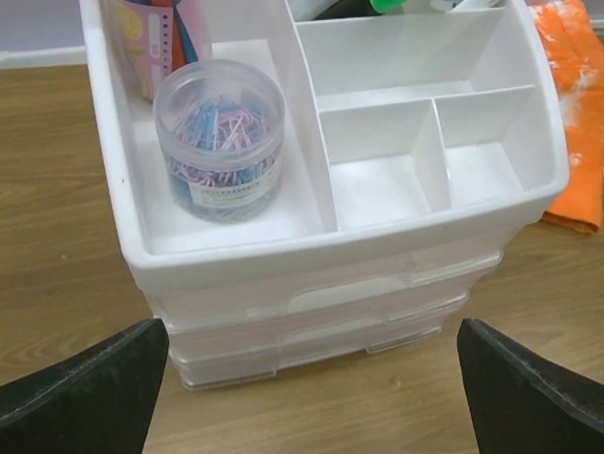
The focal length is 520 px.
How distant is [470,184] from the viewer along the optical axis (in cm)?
30.1

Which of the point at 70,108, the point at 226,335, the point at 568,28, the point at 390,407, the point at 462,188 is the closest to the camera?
the point at 462,188

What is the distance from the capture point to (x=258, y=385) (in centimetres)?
43.3

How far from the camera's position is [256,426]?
417 mm

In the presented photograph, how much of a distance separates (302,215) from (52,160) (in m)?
0.35

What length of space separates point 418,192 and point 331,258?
0.219 ft

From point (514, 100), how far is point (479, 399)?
0.21 meters

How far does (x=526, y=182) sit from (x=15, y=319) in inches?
16.24

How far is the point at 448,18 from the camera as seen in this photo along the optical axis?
29.4 centimetres

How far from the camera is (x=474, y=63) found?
0.33 metres

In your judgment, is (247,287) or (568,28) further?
(568,28)

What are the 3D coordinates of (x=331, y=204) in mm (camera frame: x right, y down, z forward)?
(15, -10, 260)

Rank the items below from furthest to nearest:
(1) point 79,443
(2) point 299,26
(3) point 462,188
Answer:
(3) point 462,188 > (2) point 299,26 > (1) point 79,443

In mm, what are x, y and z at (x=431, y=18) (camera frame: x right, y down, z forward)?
(72, -114, 292)

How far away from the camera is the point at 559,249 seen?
20.78 inches

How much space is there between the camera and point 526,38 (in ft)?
0.94

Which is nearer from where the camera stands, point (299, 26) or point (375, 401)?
point (299, 26)

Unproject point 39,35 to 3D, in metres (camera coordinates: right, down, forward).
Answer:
(-0.284, -0.206, 0.596)

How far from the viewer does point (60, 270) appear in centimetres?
47.1

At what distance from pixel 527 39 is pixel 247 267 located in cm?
19.7

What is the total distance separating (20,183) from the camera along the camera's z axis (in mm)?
511

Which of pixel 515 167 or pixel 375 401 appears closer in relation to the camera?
pixel 515 167
